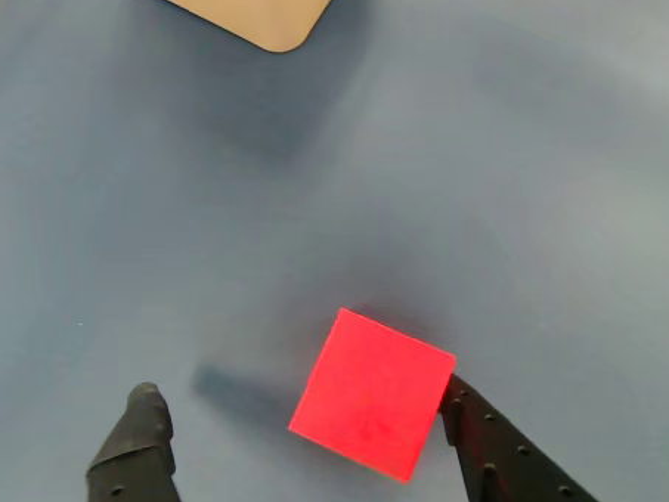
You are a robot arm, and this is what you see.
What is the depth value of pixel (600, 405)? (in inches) About 4.8 inches
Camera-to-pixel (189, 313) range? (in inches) About 5.5 inches
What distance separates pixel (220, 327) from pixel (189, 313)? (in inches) About 0.5 inches
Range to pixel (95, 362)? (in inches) About 5.6 inches
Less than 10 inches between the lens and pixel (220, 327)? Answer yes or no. Yes
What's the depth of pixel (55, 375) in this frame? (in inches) About 5.6 inches
